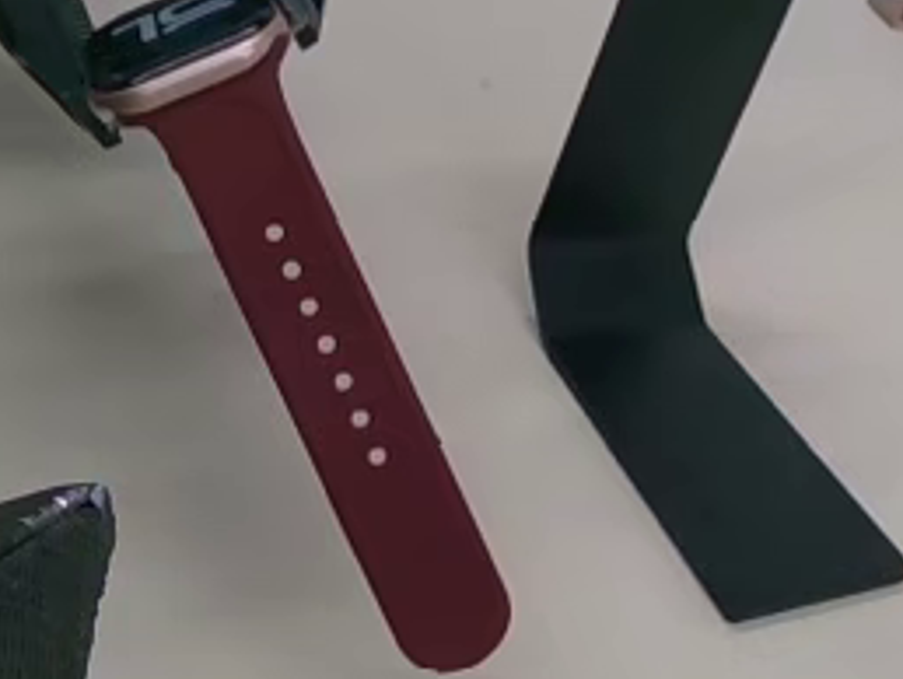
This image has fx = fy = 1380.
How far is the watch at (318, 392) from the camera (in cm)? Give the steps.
Physical size ~ 12.5 cm
Endpoints: (167, 1), (425, 667)
Apparent size = sqrt((425 - 167)**2 + (667 - 1)**2) = 714 px
Depth = focal length * physical size / apparent size = 1380 * 12.5 / 714 = 24.2 cm
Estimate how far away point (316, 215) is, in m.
0.229
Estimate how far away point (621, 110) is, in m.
0.345
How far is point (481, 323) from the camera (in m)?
0.359
